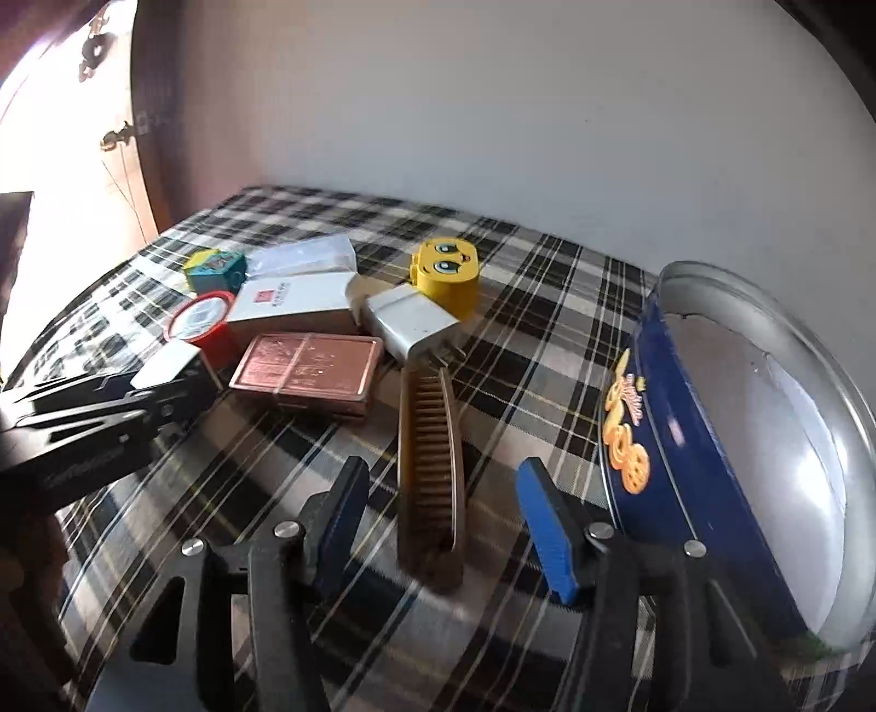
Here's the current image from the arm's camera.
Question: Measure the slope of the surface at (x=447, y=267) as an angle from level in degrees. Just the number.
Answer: 1

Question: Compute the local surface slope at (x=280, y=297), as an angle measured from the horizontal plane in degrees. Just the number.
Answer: 2

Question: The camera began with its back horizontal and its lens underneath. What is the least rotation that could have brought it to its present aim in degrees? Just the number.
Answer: 46

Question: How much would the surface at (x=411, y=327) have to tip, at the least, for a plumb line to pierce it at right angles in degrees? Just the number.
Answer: 1

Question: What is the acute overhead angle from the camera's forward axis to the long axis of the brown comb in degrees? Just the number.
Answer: 4

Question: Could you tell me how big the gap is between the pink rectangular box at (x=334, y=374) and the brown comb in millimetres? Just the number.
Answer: 13

